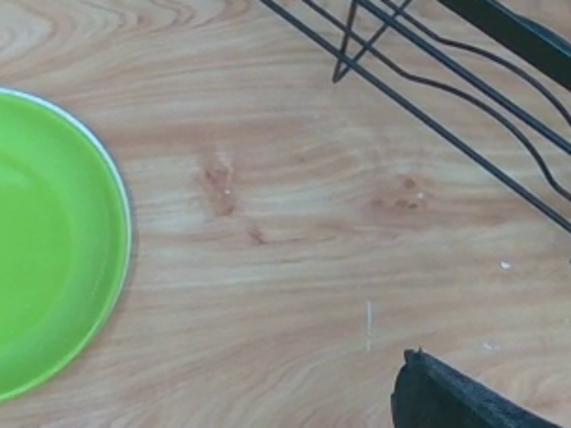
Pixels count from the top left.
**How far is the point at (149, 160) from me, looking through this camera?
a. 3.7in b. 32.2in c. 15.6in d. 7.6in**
c

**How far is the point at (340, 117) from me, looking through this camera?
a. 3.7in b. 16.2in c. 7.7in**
b

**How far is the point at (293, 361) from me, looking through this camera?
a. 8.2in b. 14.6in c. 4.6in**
b

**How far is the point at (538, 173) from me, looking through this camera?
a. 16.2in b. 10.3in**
a

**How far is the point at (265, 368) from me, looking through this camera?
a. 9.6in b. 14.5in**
b

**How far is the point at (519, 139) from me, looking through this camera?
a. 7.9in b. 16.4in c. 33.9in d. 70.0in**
b

